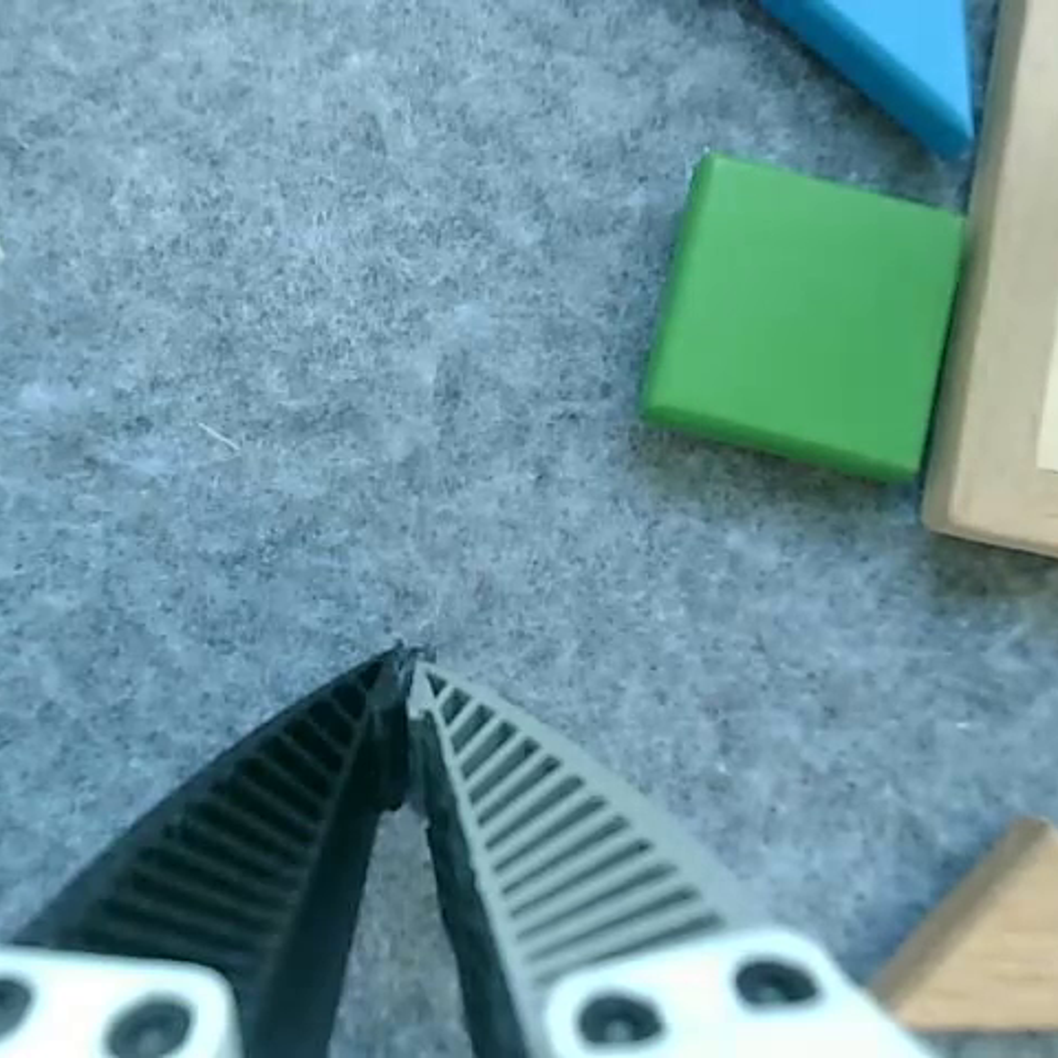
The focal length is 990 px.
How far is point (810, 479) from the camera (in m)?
0.134
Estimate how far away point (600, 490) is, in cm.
13.4
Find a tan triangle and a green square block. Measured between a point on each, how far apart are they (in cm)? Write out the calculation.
Tan triangle: at (1039, 946), depth ≈ 12.0 cm
Green square block: at (810, 292), depth ≈ 12.6 cm
Gap across the image ≈ 8.4 cm
Depth gap = 12.6 - 12.0 = 0.6 cm
Straight-line distance = √(gap across the image² + depth gap²) = √(8.4² + 0.6²) = 8.4 cm
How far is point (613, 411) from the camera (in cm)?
13.5
